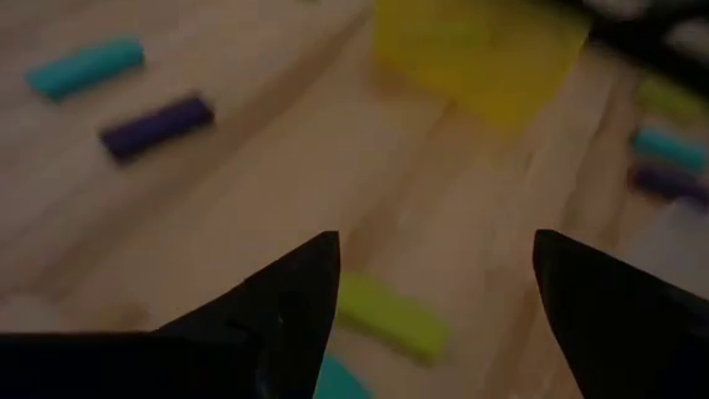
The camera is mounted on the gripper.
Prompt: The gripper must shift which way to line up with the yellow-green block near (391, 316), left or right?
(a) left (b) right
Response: a

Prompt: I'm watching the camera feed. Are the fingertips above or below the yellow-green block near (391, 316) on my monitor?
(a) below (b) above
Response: b

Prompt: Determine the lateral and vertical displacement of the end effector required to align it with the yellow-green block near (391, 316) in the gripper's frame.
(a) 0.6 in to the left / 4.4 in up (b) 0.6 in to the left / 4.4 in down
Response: b

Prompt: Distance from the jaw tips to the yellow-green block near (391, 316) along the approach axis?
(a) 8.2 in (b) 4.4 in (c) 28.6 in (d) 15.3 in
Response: b

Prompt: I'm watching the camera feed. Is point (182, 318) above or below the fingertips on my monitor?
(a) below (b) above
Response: a

